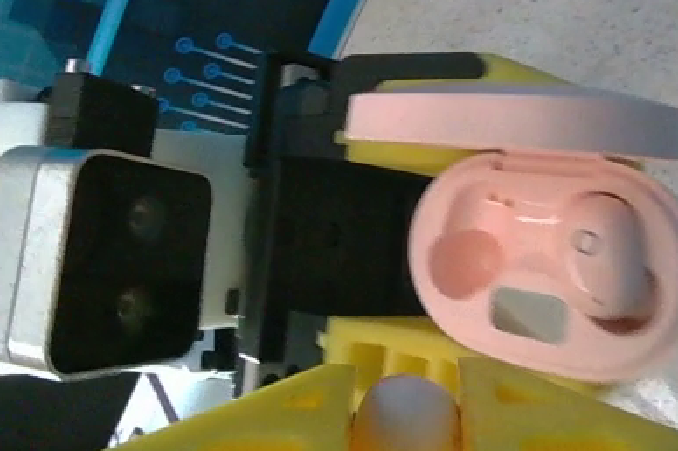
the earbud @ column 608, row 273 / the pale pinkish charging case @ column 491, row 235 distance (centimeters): 2.7
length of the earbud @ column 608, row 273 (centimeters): 2.1
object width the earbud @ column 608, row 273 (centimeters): 1.2
